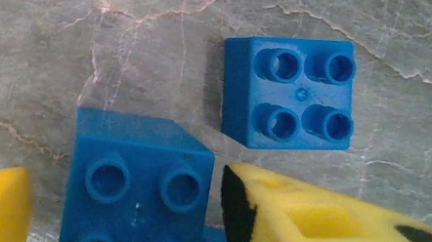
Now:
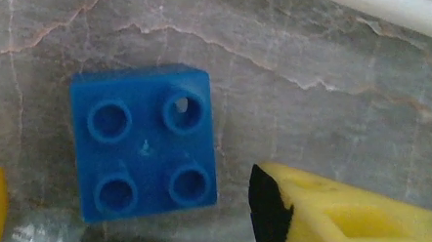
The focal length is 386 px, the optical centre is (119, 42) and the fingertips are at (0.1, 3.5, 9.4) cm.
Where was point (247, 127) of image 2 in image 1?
[357, 102]
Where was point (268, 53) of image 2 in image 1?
[379, 44]
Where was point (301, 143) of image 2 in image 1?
[398, 123]
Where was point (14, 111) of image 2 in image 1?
[178, 61]
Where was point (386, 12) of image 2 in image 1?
out of view
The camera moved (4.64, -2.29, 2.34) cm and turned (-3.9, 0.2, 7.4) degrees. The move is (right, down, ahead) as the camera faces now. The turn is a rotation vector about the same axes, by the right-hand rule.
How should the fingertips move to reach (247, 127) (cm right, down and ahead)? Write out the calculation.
Same point in image 1: (357, 102)
Lens distortion: small
Without the rotation = (357, 102) rotated by (3.9, -0.2, -7.4) degrees = (358, 45)
Shift in x = 358 - 247 = 111 px
Pixels from centre = 358 - 119 = 239 px
Depth = (focal length × move right - pixels from centre × move ahead) / shift = (386 × 4.64 - 239 × 2.34) / 111 = (1791.04 - 559.26) / 111 = 1231.78 / 111 = 11.1 cm
Right of the camera = (x - centre x) × depth / focal length = (247 - 119) × 11.1 / 386 = 3.7 cm
Down from the camera = (y - centre y) × depth / focal length = (127 - 42) × 11.1 / 386 = 2.4 cm
From the fingertips = (right, down, depth) - fingertips = (3.7, 2.4, 11.1) - (0.1, 3.5, 9.4) = (3.6, -1.1, 1.7) cm
Would the fingertips close on that exact spot? no
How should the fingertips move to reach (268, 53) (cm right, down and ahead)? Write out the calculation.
Same point in image 1: (379, 44)
Lens distortion: small
Without the rotation = (379, 44) rotated by (3.9, -0.2, -7.4) degrees = (375, -16)
Shift in x = 375 - 268 = 107 px
Pixels from centre = 375 - 119 = 256 px
Depth = (focal length × move right - pixels from centre × move ahead) / shift = (386 × 4.64 - 256 × 2.34) / 107 = (1791.04 - 599.04) / 107 = 1192 / 107 = 11.1 cm
Right of the camera = (x - centre x) × depth / focal length = (268 - 119) × 11.1 / 386 = 4.3 cm
Down from the camera = (y - centre y) × depth / focal length = (53 - 42) × 11.1 / 386 = 0.3 cm
From the fingertips = (right, down, depth) - fingertips = (4.3, 0.3, 11.1) - (0.1, 3.5, 9.4) = (4.2, -3.2, 1.7) cm
Would the fingertips close on that exact spot? no
